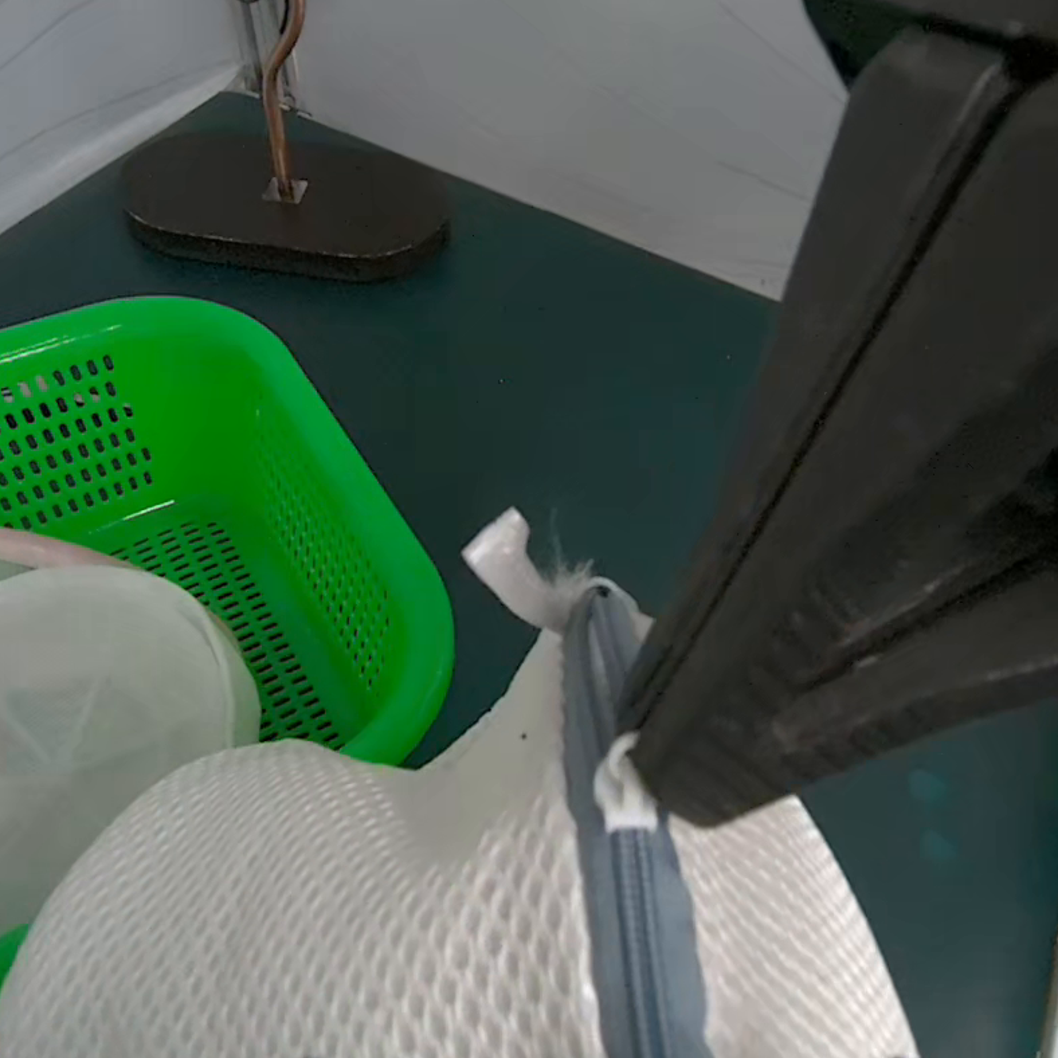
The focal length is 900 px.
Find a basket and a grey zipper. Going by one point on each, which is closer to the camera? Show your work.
Basket: at (133, 428), depth ≈ 43.8 cm
Grey zipper: at (651, 994), depth ≈ 10.1 cm
Depths: 10.1 < 43.8
Closer: grey zipper
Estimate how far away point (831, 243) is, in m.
0.09
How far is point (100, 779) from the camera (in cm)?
35.7
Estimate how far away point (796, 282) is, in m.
0.10
